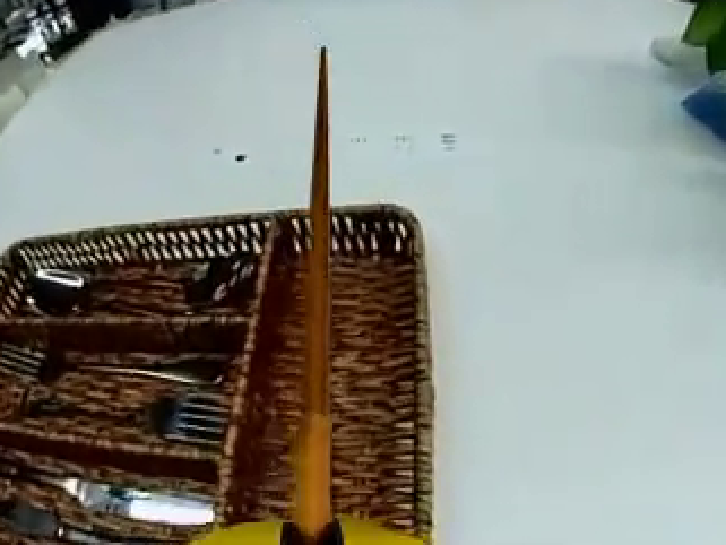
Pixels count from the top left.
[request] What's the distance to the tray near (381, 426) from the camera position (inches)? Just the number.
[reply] 10.4
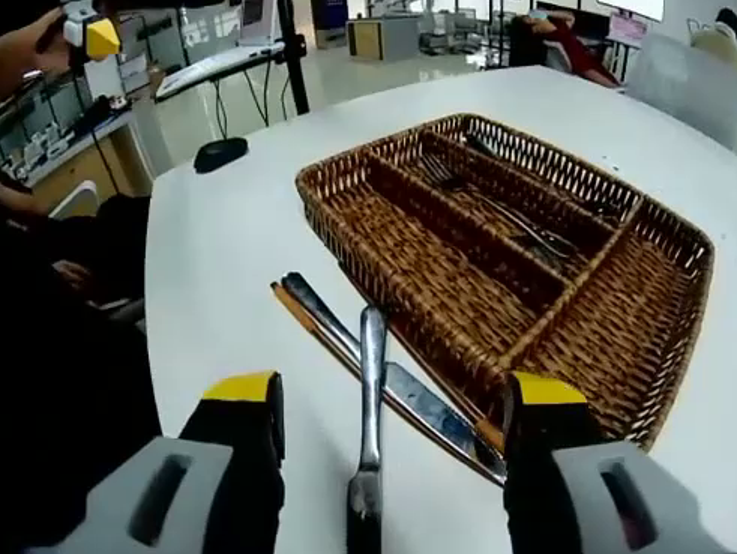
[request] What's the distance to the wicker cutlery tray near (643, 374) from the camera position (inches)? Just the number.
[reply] 6.2
